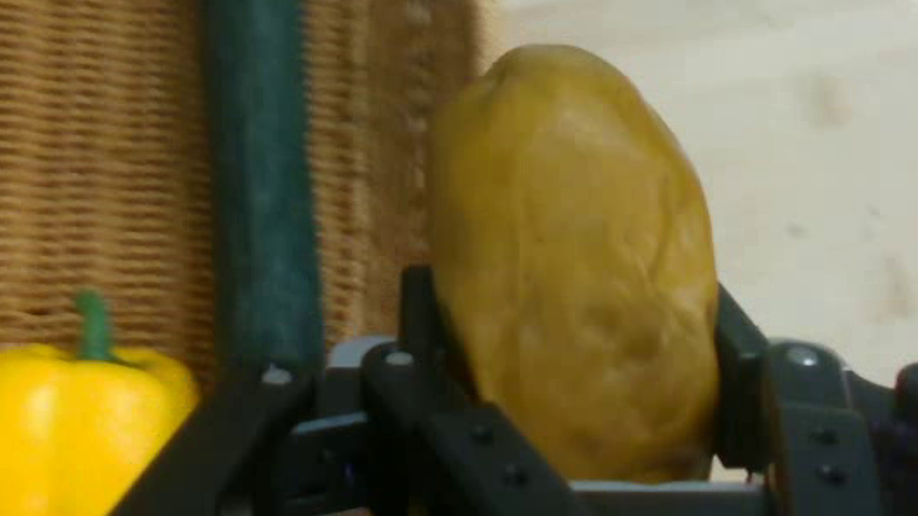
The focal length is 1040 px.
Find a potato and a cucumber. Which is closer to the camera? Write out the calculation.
Potato: pixel (574, 251), depth ≈ 14.8 cm
Cucumber: pixel (252, 64), depth ≈ 34.8 cm
Comparison: 14.8 < 34.8
Closer to the camera: potato
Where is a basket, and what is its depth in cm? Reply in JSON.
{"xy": [19, 64], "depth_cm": 39.8}
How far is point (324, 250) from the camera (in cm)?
36.6
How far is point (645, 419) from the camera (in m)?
0.14
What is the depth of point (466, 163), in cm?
15.9
